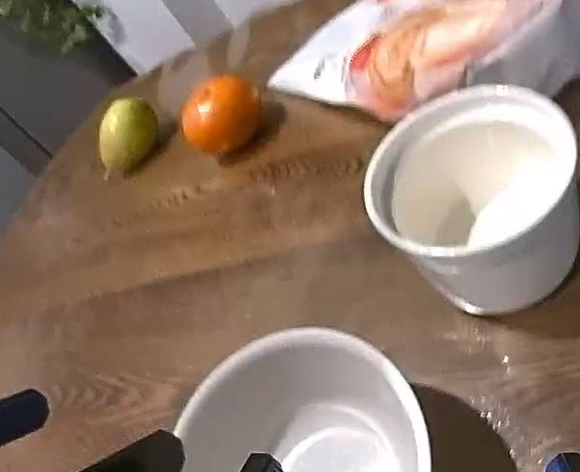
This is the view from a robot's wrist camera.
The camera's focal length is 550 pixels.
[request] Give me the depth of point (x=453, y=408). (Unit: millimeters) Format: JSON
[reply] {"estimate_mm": 207}
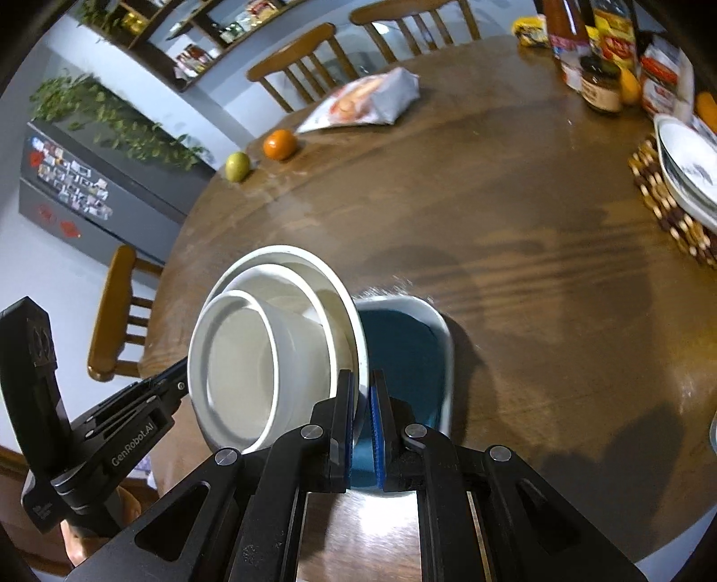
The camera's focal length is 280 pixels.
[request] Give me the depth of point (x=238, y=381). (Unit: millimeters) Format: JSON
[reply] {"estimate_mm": 158}
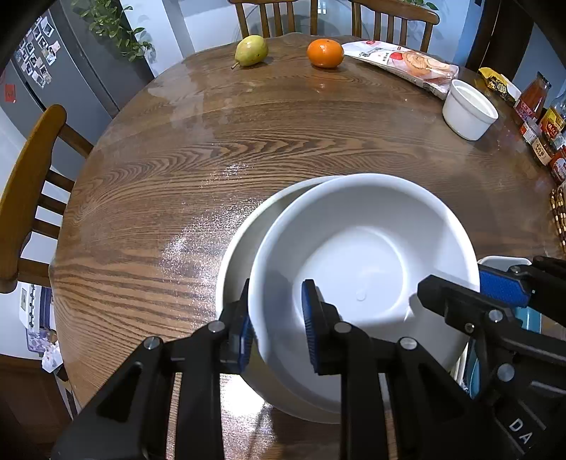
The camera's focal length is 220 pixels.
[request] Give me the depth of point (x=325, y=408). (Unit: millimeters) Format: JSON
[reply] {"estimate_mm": 76}
